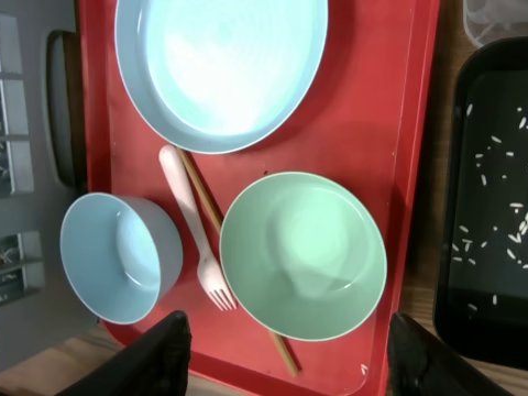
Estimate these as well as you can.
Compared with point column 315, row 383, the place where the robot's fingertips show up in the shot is higher.
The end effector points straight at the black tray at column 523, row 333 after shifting 6 inches to the right and 4 inches down.
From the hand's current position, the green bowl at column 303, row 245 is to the right.
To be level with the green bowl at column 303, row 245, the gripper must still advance 7 inches.
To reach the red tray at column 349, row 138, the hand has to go right.
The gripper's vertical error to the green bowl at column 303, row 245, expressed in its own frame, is 3 inches down.
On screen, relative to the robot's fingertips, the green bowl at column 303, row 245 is higher.
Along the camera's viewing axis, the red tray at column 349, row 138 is 10 inches out.
